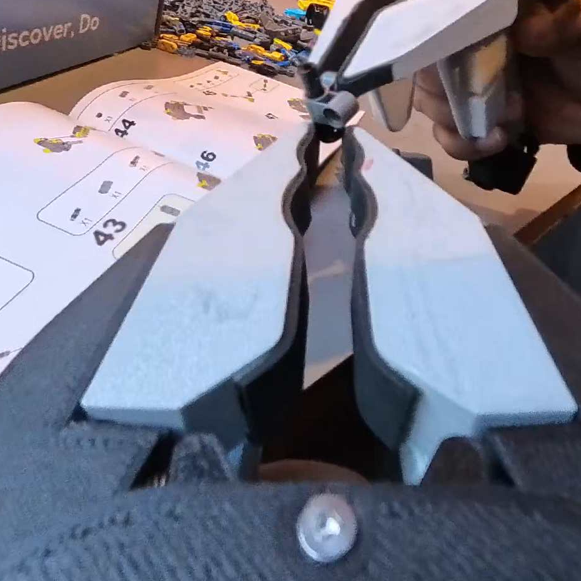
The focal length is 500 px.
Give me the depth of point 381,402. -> 78 mm
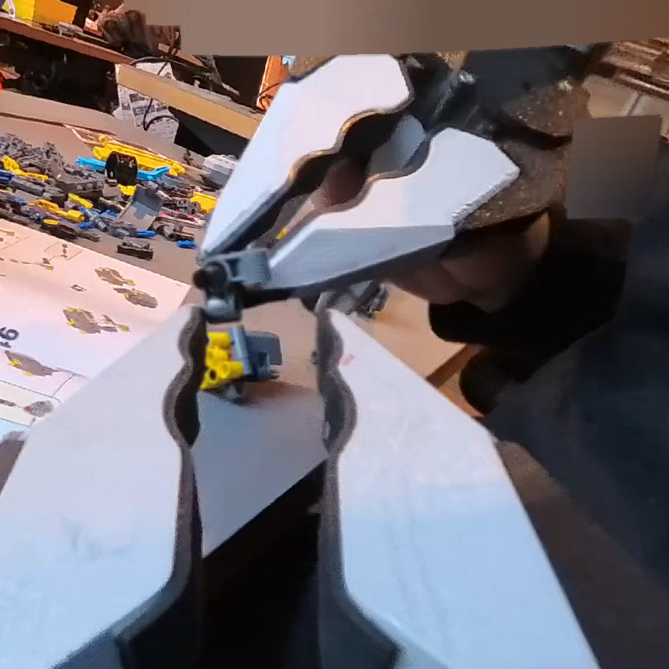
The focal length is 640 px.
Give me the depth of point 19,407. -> 178 mm
